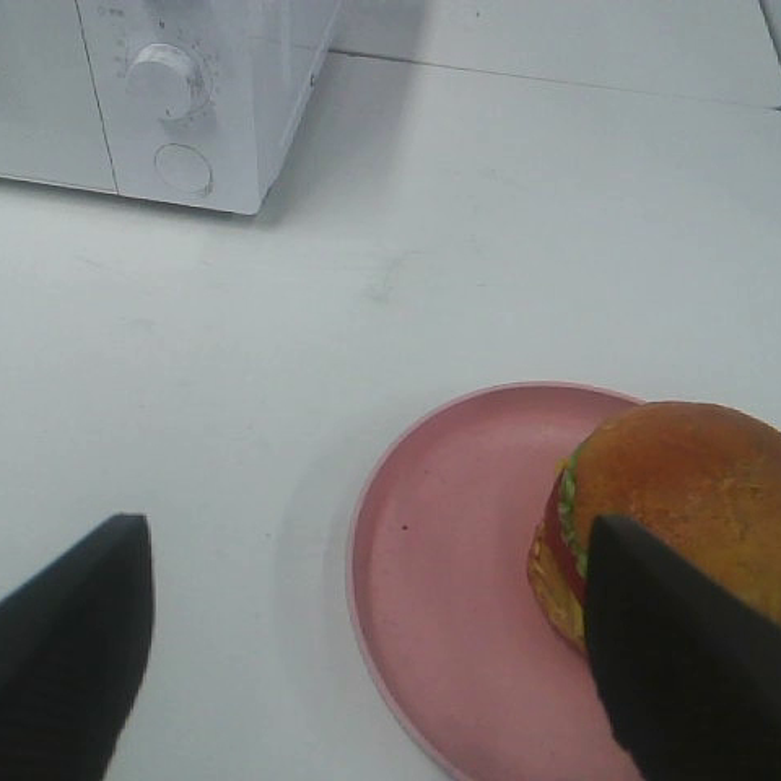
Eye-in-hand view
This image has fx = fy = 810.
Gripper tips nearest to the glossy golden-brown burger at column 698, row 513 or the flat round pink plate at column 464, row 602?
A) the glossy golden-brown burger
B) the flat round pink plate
A) the glossy golden-brown burger

